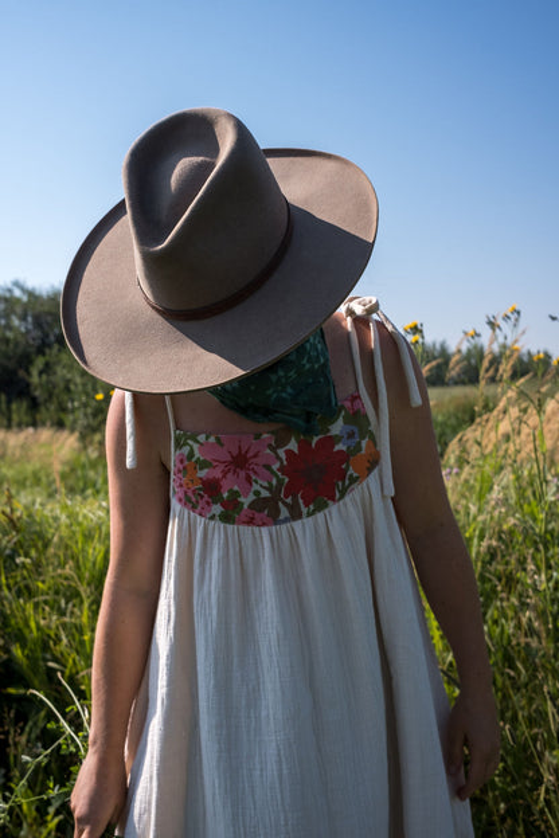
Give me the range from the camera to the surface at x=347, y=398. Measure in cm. 108.3 cm
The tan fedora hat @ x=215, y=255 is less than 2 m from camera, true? yes
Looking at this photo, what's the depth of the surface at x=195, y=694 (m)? 1.087 m
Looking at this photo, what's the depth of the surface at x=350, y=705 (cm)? 105.9 cm
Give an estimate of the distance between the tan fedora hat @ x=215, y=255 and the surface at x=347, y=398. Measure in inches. 9.9 in
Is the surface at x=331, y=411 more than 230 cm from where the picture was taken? no
